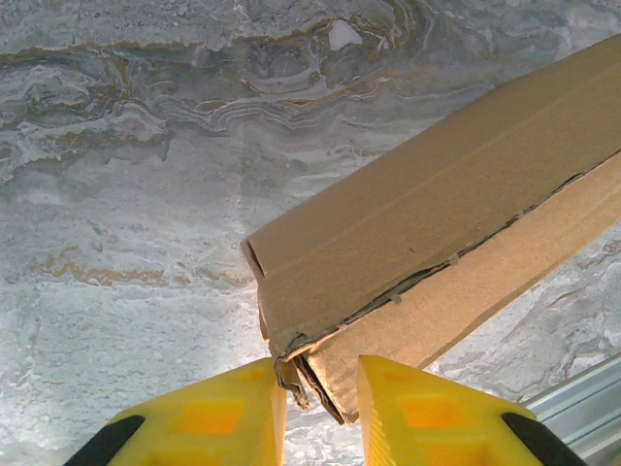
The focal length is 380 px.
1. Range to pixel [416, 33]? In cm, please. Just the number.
24.9
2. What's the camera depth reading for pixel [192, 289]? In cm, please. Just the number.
23.2
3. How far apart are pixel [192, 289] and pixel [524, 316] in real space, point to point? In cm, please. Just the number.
23.9
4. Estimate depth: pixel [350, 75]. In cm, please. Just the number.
24.2
